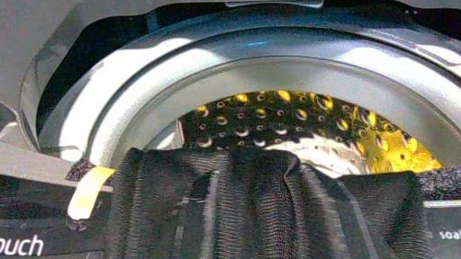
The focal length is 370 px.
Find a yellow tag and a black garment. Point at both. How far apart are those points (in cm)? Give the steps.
Yellow tag: at (81, 205), depth ≈ 11.6 cm
Black garment: at (266, 245), depth ≈ 8.7 cm
Offset across the image ≈ 5.5 cm
Depth offset = 11.6 − 8.7 = 2.9 cm
Total distance = √(offset across the image² + depth offset²) = √(5.5² + 2.9²) = 6.2 cm
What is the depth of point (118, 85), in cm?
38.3
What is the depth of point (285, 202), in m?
0.097
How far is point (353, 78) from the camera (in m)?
0.447
